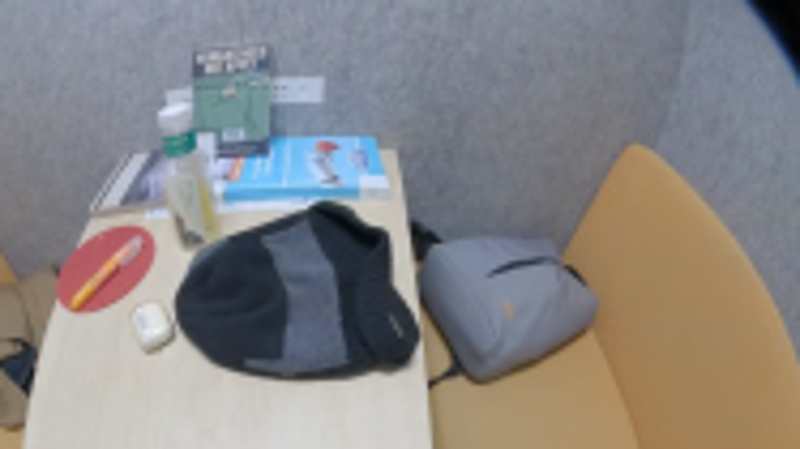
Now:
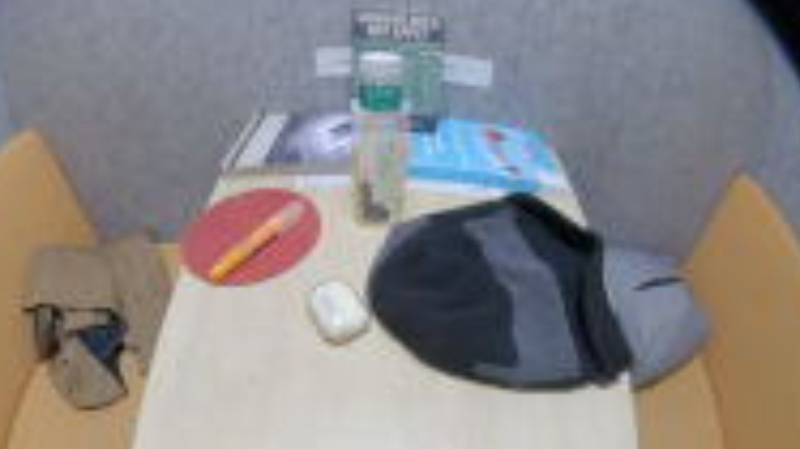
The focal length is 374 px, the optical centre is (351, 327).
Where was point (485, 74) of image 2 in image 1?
[317, 90]
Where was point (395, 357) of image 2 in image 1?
[191, 359]
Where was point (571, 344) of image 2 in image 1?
[340, 336]
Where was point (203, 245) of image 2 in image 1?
[71, 280]
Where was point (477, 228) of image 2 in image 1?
[273, 241]
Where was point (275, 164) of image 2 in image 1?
[129, 202]
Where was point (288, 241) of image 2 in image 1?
[128, 271]
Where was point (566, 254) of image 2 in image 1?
[357, 253]
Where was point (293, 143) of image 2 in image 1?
[146, 181]
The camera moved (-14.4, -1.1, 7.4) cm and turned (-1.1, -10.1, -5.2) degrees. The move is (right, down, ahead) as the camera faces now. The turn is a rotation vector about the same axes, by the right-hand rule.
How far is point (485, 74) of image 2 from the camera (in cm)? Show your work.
Match in image 1: (317, 90)
Lens distortion: too large to triangulate
Depth: about 48.5 cm
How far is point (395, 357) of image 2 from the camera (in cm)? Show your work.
Match in image 1: (191, 359)
Lens distortion: too large to triangulate
Depth: about 33.0 cm
